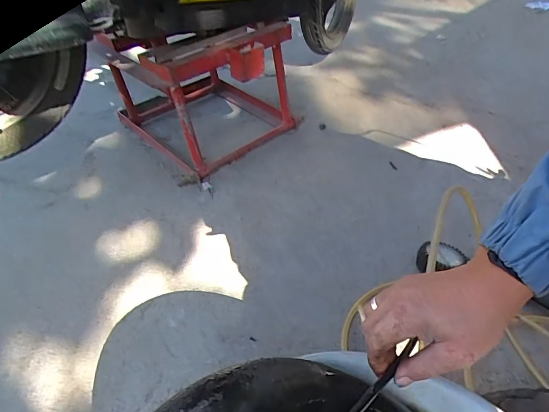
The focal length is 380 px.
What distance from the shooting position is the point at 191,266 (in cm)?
64.8

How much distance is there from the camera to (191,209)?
76.0 cm

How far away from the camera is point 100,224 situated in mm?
726

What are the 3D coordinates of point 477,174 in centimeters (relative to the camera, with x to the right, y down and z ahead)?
(43.7, -6.7, 81.3)

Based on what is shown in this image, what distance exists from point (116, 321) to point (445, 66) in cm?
116.2

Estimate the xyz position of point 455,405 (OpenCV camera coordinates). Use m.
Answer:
(0.169, 0.186, 0.354)

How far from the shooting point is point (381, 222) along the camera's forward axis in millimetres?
731

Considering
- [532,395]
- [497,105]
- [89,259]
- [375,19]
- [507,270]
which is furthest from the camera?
[375,19]

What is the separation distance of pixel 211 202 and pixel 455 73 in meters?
0.856

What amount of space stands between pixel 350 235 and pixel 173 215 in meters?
0.346

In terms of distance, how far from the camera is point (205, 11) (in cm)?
70.7

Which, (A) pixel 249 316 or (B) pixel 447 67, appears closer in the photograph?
(A) pixel 249 316

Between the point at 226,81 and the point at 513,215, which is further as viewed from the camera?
the point at 226,81

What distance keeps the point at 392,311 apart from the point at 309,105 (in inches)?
31.46

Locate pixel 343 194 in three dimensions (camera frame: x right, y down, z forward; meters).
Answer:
(0.143, -0.025, 0.783)

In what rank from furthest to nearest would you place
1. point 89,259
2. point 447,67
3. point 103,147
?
1. point 447,67
2. point 103,147
3. point 89,259

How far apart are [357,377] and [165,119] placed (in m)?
0.841

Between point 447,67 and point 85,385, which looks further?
point 447,67

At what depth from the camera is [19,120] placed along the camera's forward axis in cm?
59.5

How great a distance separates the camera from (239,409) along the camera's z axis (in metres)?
0.257

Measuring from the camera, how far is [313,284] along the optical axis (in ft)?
1.997

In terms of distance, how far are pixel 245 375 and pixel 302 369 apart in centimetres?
5.8

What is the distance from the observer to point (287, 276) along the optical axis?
0.622m
